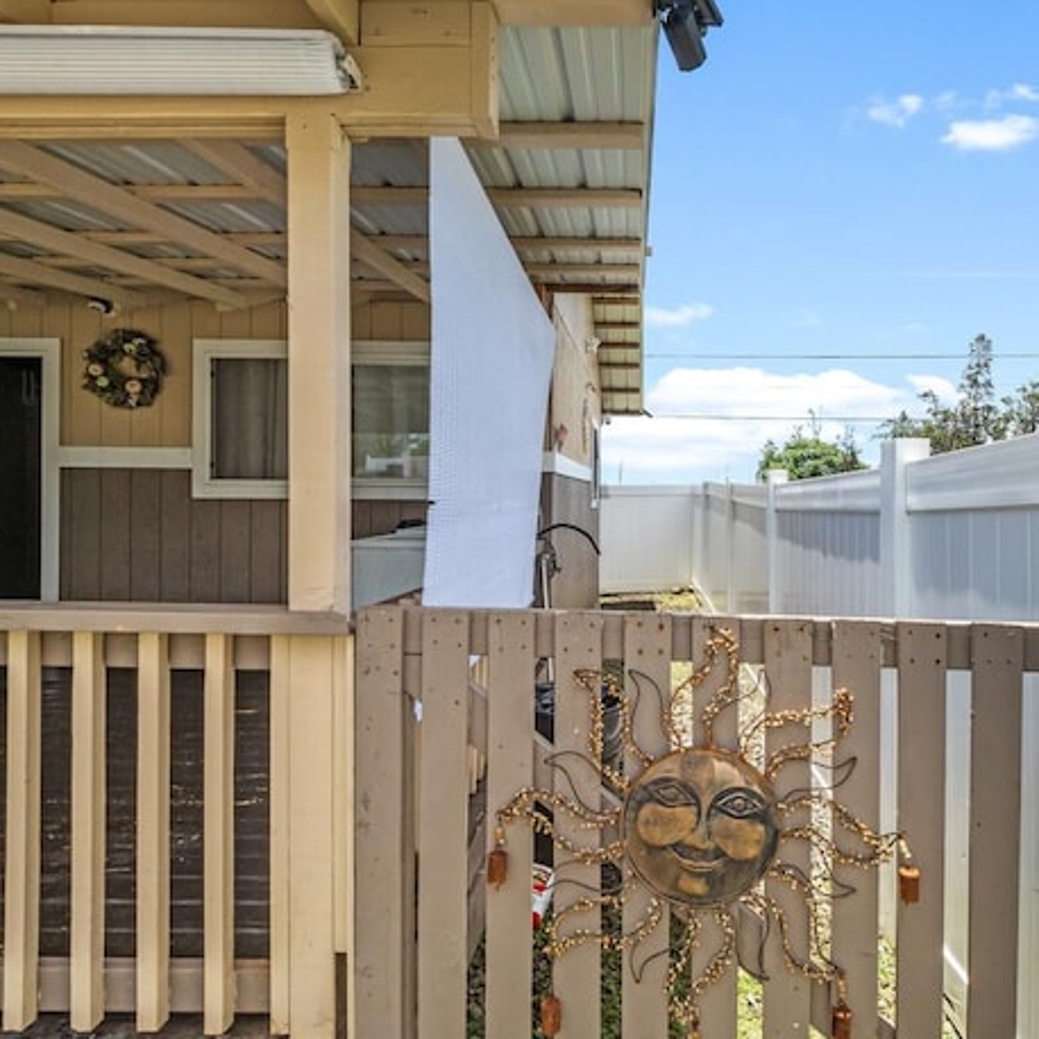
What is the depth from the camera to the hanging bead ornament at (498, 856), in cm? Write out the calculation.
Edge pixels: (498, 825), (498, 888)
Physical span parallel to the image plane ≈ 13.8 cm
Apparent span = 888 − 825 = 63 px
Focal length ≈ 880 px
Distance = focal length × physical span ÷ apparent span = 880 × 13.8 ÷ 63 = 192.8 cm
